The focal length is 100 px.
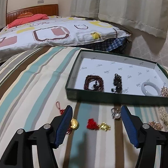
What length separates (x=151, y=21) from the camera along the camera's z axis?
0.57m

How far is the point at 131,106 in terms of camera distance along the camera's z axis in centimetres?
20.5

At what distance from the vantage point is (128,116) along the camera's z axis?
0.286ft

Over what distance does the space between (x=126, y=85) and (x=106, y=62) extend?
0.13m

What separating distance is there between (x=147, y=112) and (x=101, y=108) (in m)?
0.11

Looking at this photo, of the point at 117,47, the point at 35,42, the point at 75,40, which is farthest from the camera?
the point at 117,47

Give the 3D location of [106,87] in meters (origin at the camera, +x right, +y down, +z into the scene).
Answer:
(0.058, 0.010, 0.250)

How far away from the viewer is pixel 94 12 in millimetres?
1067

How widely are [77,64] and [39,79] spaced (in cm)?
13.2

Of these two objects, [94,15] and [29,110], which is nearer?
[29,110]

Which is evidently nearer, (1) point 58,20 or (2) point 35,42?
(2) point 35,42

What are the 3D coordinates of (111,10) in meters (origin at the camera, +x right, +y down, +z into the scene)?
(0.279, -0.837, 0.839)

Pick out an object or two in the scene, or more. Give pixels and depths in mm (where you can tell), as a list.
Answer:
- dark red bead bracelet (94, 84)
- green box (122, 99): 196 mm
- patterned quilt (41, 35): 554 mm
- dark cord bracelet (116, 84)
- striped bedspread (25, 91): 224 mm
- pearl ring (116, 114)

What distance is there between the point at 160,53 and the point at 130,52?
0.37m

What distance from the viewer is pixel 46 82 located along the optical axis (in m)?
0.26

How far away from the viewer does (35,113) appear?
18.2 cm

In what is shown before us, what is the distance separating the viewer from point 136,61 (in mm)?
345

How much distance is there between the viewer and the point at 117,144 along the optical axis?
14.2 cm
